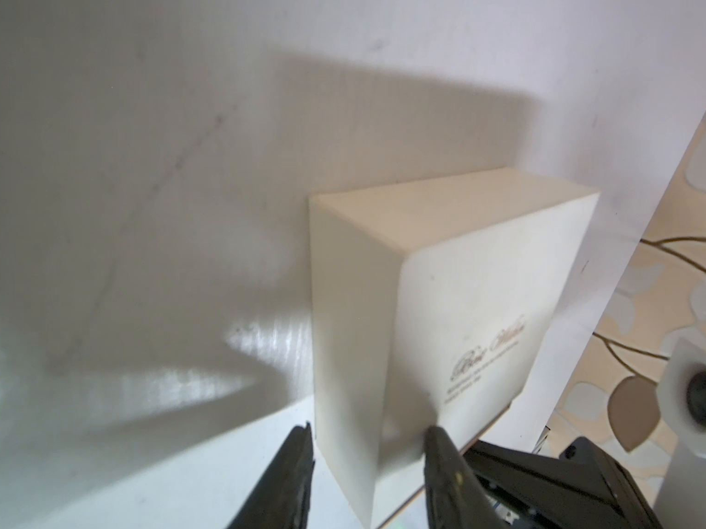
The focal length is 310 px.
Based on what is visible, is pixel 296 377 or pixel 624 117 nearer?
pixel 296 377

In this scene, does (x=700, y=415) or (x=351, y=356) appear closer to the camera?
(x=351, y=356)

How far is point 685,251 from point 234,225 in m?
0.53

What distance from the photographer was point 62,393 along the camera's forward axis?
64 mm

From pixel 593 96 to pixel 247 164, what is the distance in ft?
0.52

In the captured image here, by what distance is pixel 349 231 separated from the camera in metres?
0.07

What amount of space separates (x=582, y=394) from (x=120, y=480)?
23.33 inches

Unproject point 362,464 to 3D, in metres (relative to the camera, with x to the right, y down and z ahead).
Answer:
(0.003, 0.054, 0.089)

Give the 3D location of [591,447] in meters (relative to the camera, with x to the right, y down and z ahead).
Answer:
(0.134, 0.096, 0.165)

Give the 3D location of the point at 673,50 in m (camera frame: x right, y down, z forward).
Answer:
(0.192, -0.120, 0.175)

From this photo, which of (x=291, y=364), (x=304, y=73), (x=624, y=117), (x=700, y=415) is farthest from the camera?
(x=624, y=117)

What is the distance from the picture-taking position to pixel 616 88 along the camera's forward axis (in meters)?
0.15

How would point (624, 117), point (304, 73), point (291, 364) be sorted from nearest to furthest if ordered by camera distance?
point (304, 73) → point (291, 364) → point (624, 117)

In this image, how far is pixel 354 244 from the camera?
0.07 meters

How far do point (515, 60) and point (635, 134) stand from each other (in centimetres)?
17.0

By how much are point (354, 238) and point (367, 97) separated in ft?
0.10

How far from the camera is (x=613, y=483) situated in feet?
0.47

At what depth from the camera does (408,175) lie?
8.9 centimetres

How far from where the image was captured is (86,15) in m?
0.05

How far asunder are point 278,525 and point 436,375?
0.153 feet

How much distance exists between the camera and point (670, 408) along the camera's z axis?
0.14 metres

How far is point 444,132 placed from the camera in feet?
0.29

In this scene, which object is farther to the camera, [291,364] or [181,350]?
[291,364]
